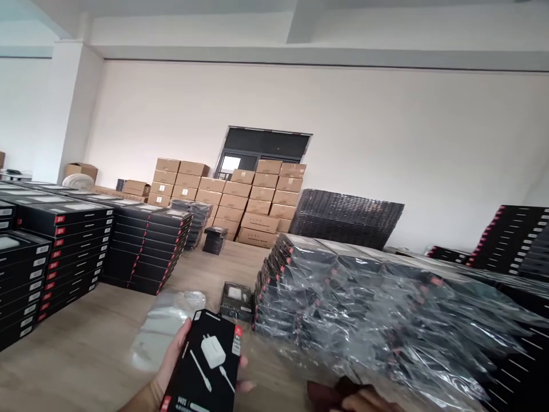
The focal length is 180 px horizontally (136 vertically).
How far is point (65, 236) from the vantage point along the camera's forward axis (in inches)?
10.10

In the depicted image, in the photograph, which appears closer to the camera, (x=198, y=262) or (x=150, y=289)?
(x=150, y=289)

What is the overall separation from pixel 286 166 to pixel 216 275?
2.044 meters

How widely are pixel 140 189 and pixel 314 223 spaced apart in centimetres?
279.4

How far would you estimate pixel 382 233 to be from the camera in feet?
9.439

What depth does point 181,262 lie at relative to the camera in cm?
74.6

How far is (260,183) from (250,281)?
1.864 metres

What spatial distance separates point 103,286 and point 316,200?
2635mm

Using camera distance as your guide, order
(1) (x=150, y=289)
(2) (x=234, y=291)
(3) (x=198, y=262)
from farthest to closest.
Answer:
(3) (x=198, y=262) > (2) (x=234, y=291) > (1) (x=150, y=289)

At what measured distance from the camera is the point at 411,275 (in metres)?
0.551

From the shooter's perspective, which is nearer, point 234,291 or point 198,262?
point 234,291

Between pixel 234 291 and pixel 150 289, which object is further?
pixel 234 291

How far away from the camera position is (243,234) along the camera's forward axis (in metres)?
2.174

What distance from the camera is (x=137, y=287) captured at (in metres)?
0.471

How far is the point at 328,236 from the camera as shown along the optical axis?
2580mm

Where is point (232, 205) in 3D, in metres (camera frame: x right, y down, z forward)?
(-0.543, -0.011, 2.418)

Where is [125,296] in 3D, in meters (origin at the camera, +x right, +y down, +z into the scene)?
(-0.422, 0.360, 0.431)

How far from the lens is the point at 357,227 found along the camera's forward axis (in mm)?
2756

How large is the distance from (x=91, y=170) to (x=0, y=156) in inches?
80.05

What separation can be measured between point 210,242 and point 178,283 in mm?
389

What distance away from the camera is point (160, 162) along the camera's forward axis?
219.2 centimetres

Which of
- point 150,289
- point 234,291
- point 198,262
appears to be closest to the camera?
point 150,289

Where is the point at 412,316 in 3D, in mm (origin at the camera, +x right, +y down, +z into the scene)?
(268, 307, 521)
